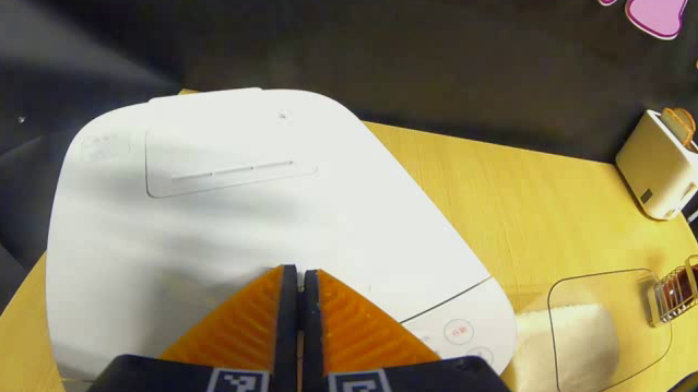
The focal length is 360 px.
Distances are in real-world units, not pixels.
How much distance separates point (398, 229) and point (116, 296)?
0.161 m

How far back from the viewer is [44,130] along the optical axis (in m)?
0.471

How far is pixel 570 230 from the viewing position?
0.508m

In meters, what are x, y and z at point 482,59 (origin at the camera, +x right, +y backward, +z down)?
(0.193, -0.427, -0.203)

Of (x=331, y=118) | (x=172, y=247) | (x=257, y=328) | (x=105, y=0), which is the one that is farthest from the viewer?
(x=105, y=0)

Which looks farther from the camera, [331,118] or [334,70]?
[334,70]

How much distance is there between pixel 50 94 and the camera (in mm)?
430

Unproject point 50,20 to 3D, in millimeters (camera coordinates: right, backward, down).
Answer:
(-469, -331, -288)

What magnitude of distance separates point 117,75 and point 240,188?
479 millimetres

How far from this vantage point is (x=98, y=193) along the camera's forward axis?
0.179 m

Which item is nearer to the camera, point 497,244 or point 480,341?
point 480,341

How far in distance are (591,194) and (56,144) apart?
1.057 m

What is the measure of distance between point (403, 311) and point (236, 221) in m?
0.107

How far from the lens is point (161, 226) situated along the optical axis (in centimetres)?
17.9

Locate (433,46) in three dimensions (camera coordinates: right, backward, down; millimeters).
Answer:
(117, -411, -215)

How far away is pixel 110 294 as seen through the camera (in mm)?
146

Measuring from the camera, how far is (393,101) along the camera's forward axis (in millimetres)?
523

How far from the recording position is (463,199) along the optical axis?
522 millimetres

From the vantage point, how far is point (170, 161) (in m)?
0.208

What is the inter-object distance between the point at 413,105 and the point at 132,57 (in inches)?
18.35

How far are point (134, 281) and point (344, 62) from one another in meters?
0.408

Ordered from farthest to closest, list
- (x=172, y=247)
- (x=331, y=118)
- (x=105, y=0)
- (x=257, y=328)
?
(x=105, y=0), (x=331, y=118), (x=172, y=247), (x=257, y=328)

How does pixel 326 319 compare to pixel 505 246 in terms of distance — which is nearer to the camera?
pixel 326 319
